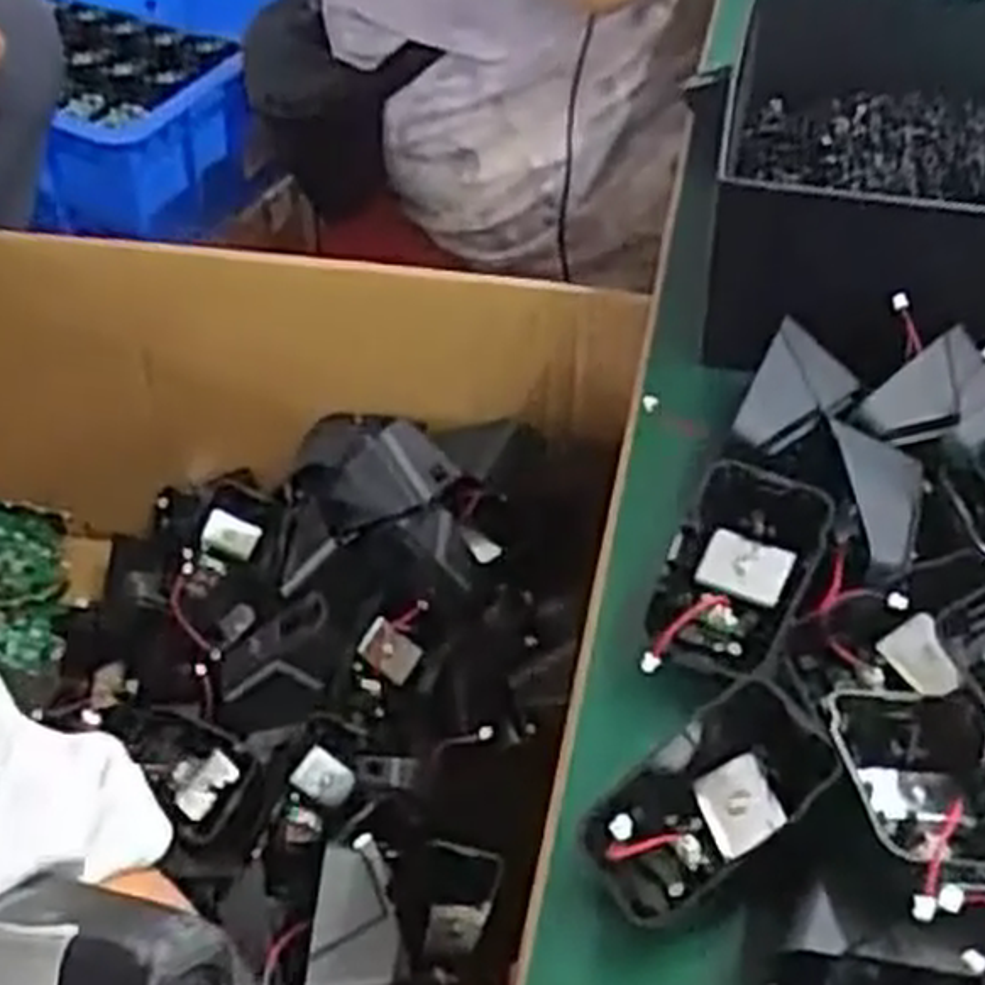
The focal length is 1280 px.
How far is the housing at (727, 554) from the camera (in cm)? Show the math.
Endpoints: (774, 471), (700, 671)
Actual size ~ 6.8 cm
Apparent size = sqrt((774 - 700)**2 + (671 - 471)**2) = 213 px
Distance = focal length * actual size / apparent size = 1280 * 6.8 / 213 = 40.9 cm
